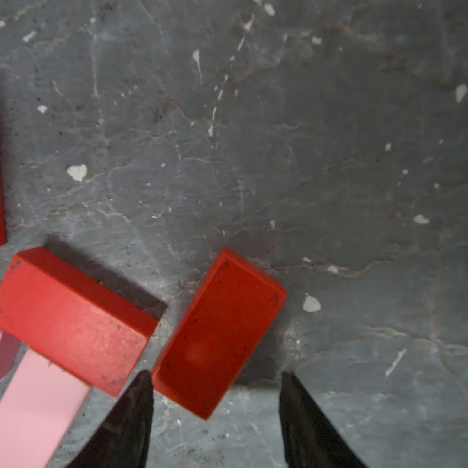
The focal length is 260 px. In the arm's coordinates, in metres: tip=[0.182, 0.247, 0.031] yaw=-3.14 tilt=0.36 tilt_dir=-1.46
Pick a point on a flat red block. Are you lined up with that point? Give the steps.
Flat red block: pixel (220, 332)
Going straight down, the gripper lands at: (222, 368)
Gap right in the image ≈ -0.001 m
Gap up in the image ≈ 0.015 m
Image right, in the arm's axes = (cos(yaw), sin(yaw)) = (cos(-3.14), sin(-3.14)) = (-1.000, -0.002)
Image up, in the arm's axes = (-sin(yaw), cos(yaw)) = (0.002, -1.000)
Move = gap right · image right + gap up · image up = -0.001 · (-1.000, -0.002) + 0.015 · (0.002, -1.000) = (0.001, -0.015) m
New position = tip + move = (0.182, 0.247) + (0.001, -0.015) = (0.183, 0.232) m
Distance to move = √(0.001² + (-0.015)²) = 0.015 m
Lined up (within 0.02 m)? 0.015 < 0.02, so yes
